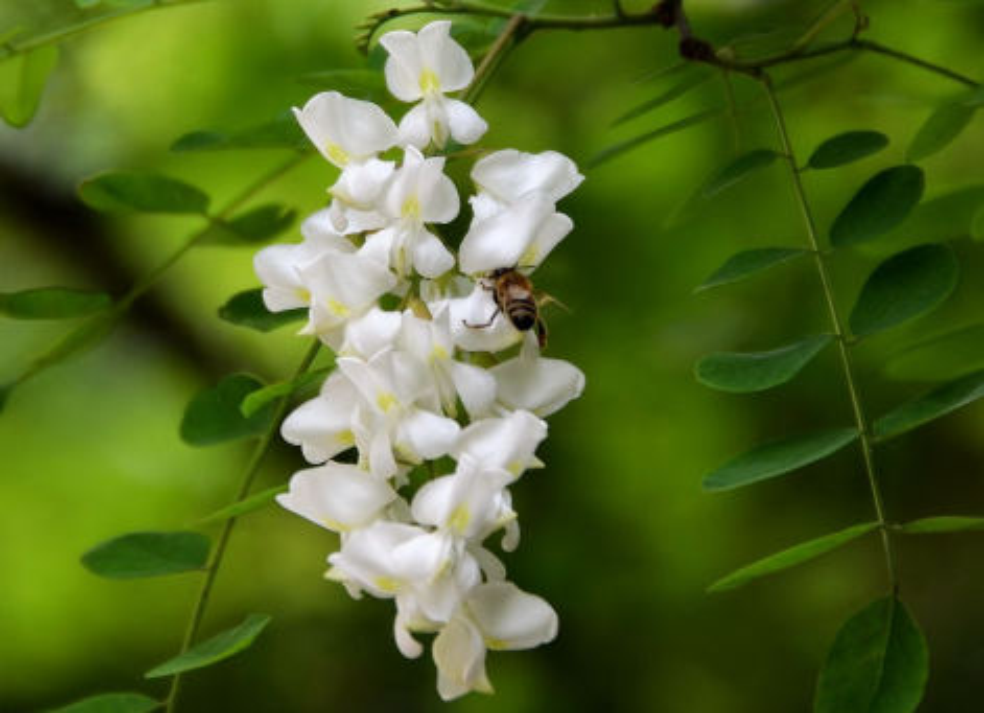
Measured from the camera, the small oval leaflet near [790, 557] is 13 inches away.
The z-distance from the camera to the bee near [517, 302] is 13 inches.
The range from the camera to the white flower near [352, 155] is 13 inches.
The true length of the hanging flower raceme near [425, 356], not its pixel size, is 5 inches.
